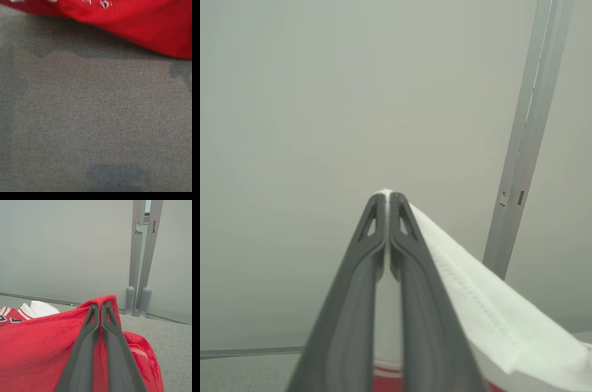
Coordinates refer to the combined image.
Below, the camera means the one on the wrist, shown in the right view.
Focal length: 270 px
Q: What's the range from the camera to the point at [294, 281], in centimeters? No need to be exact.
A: approx. 57 cm
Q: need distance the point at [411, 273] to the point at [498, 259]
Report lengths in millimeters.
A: approx. 659 mm
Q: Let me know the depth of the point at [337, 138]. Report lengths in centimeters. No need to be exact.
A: approx. 50 cm
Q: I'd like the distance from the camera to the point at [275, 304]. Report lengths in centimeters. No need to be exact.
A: approx. 58 cm
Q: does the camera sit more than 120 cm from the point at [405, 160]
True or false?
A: false
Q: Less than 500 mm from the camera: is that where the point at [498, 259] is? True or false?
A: false
